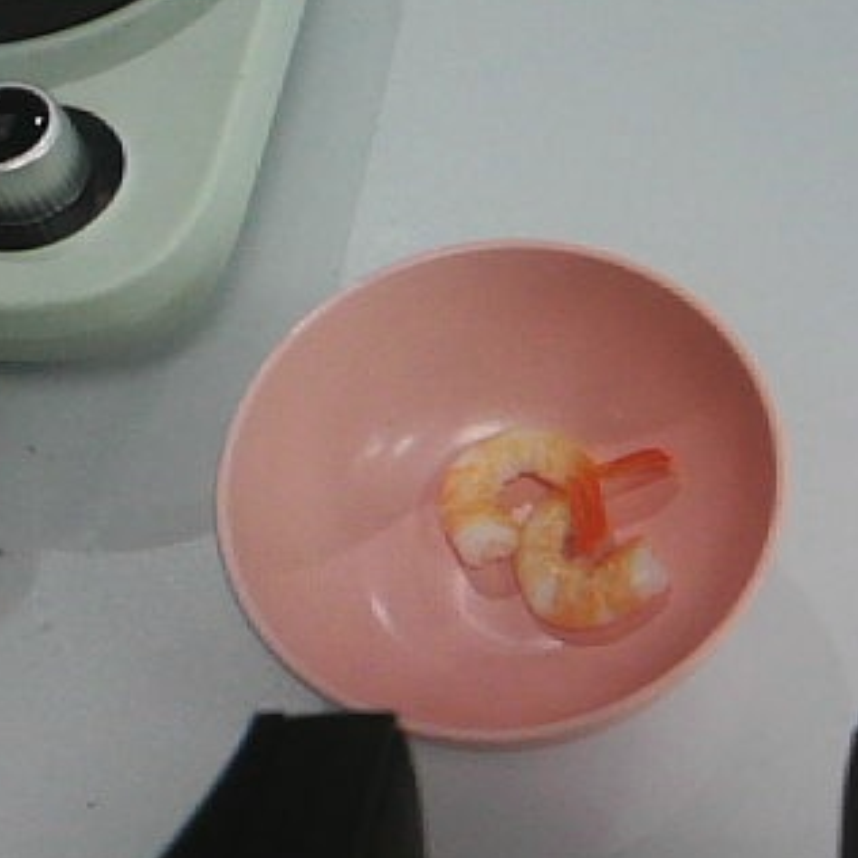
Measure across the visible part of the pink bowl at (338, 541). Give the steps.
Real size ≈ 13.4 cm
Edge pixels: (249, 397), (752, 585)
Size in pixels = √((752 - 249)² + (585 - 397)²) = 537 px
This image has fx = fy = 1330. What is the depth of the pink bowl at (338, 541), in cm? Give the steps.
Depth = focal length × real size / size in pixels = 1330 × 13.4 / 537 = 33.2 cm
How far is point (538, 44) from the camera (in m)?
0.47
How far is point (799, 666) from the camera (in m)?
0.35
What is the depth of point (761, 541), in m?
0.31
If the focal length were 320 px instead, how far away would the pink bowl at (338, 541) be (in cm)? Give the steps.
Depth = focal length × real size / size in pixels = 320 × 13.4 / 537 = 8.0 cm
